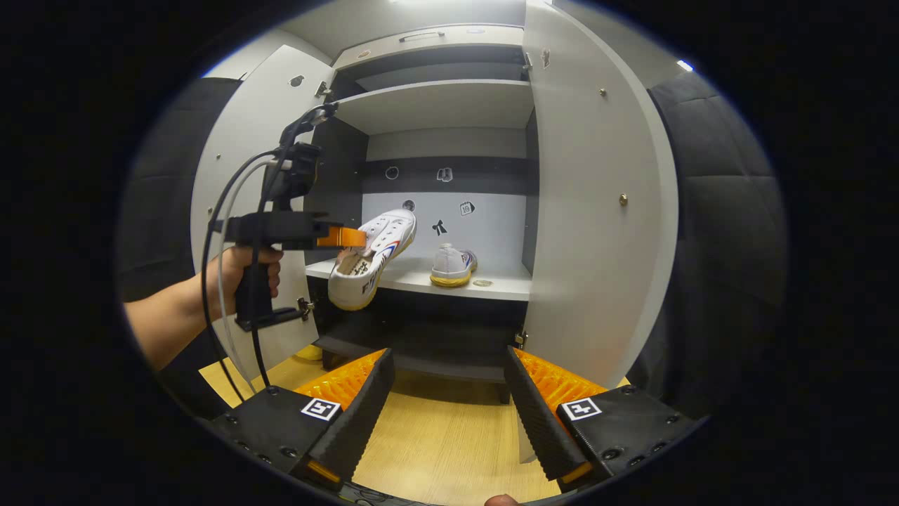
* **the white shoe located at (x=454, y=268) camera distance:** 0.36 m
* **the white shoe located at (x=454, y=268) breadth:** 0.07 m
